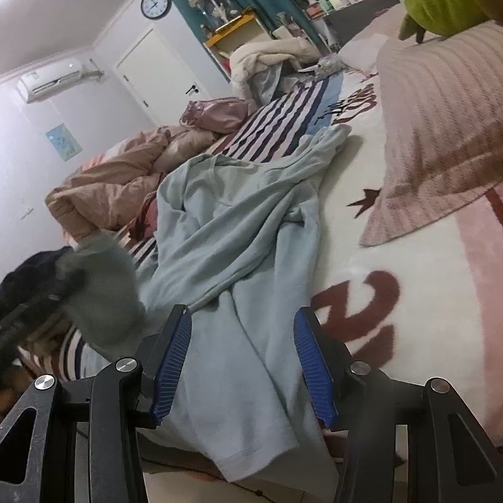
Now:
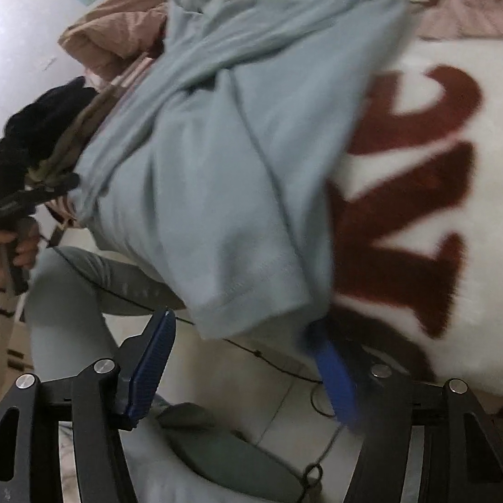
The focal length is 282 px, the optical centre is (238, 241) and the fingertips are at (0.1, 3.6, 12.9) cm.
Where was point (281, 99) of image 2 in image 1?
[268, 314]
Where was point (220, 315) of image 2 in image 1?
[240, 463]
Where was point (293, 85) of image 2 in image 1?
[275, 302]
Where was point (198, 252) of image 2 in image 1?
[221, 426]
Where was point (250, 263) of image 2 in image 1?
[259, 430]
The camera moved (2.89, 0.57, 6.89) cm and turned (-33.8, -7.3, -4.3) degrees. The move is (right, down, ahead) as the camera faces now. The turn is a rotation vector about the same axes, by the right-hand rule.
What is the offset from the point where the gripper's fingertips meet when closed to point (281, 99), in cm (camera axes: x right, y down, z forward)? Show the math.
Match in image 1: (268, 314)
Lens distortion: too large to triangulate
Depth: about 13.3 cm
Right of the camera: about 2.3 cm
Down from the camera: about -7.4 cm
Offset = (right, down, depth) - fingertips = (2.3, -7.4, 13.3) - (0.1, 3.6, 12.9) = (2.2, -11.0, 0.4) cm
Between the fingers? no
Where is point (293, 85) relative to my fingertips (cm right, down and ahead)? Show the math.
Match in image 1: (275, 302)
Lens distortion: too large to triangulate
Depth: about 13.1 cm
Right of the camera: about 2.9 cm
Down from the camera: about -8.3 cm
Offset = (right, down, depth) - fingertips = (2.9, -8.3, 13.1) - (0.1, 3.6, 12.9) = (2.8, -11.9, 0.2) cm
Between the fingers? no
